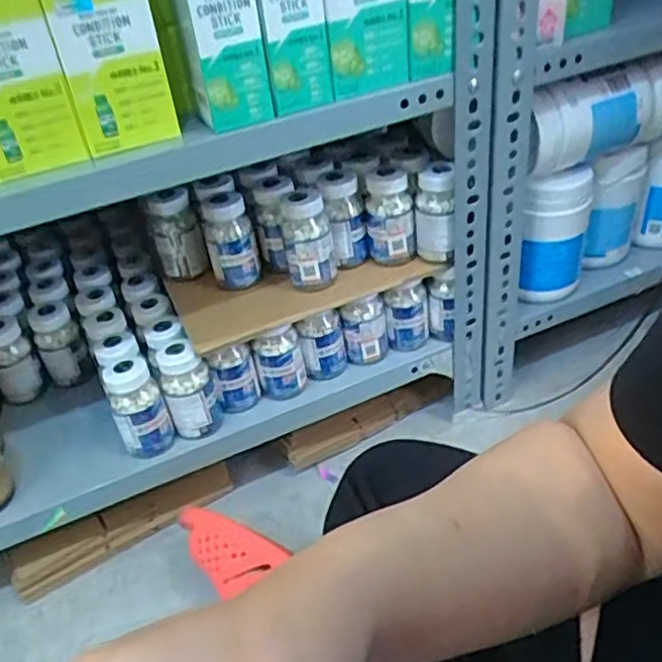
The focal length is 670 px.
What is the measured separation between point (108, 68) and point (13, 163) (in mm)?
101

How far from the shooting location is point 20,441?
2.335ft

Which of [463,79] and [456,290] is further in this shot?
[456,290]

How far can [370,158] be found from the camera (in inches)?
28.07

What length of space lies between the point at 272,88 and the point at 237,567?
1.343 feet

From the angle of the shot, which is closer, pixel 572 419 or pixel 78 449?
pixel 572 419

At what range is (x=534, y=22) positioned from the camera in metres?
0.588

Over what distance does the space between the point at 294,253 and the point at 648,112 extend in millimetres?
414

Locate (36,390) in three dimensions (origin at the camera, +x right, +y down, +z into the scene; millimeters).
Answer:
(-332, 67, 753)

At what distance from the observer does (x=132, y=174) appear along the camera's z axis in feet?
1.630

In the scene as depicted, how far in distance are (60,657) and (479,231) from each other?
0.585 metres

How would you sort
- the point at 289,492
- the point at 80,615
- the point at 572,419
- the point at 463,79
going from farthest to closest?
the point at 289,492, the point at 80,615, the point at 463,79, the point at 572,419

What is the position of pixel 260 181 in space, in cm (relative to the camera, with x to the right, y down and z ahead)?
(-7.4, -15.8, 70.4)

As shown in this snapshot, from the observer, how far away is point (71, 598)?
68.8 centimetres

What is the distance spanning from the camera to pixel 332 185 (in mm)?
672

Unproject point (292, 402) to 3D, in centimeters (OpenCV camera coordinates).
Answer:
(-4.1, 7.6, 71.2)

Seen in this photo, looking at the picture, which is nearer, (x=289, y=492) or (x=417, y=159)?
(x=417, y=159)

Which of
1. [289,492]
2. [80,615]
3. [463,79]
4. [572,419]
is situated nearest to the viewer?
[572,419]

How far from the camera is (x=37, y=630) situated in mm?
664

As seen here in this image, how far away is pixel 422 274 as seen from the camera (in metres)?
0.705

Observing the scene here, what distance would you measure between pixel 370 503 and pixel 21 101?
0.405 metres

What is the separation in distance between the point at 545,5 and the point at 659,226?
388 millimetres

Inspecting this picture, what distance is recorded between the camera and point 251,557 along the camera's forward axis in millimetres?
601
